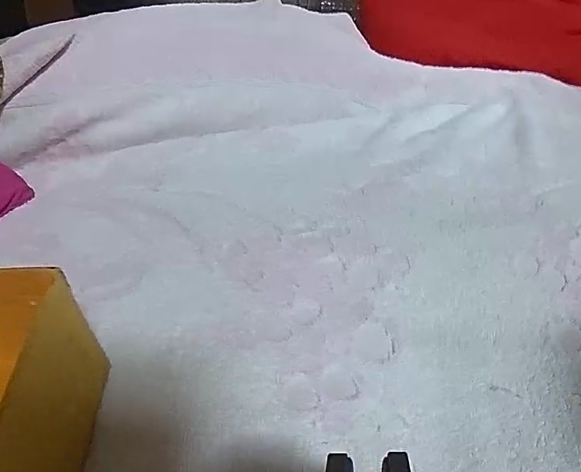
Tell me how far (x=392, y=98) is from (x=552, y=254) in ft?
0.88

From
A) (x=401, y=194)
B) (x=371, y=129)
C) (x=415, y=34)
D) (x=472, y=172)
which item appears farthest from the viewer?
(x=415, y=34)

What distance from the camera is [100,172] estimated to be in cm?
39.9

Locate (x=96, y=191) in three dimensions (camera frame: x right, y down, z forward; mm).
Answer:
(-152, -40, 368)

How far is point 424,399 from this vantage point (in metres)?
0.20

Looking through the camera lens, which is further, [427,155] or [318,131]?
[318,131]

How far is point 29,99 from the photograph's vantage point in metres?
0.45

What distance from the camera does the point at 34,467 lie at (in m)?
0.14

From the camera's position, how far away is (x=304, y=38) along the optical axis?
0.50 metres

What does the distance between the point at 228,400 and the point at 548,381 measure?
150mm

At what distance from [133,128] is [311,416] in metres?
0.35

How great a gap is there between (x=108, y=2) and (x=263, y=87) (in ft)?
1.81

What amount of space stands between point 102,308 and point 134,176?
15.4 centimetres

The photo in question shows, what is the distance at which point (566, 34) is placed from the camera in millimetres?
656

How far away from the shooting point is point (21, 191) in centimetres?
38.0

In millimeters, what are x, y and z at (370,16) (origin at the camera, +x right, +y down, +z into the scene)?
(106, -335, 687)

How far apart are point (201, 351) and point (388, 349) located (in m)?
0.09

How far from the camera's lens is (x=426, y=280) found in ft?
0.85

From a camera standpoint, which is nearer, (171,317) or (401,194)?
(171,317)

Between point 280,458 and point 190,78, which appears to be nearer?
point 280,458

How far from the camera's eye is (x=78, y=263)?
11.37 inches

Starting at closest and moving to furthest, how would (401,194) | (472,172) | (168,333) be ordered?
(168,333) → (401,194) → (472,172)

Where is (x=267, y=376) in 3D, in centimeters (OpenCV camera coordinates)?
(-1.1, 6.2, 21.4)
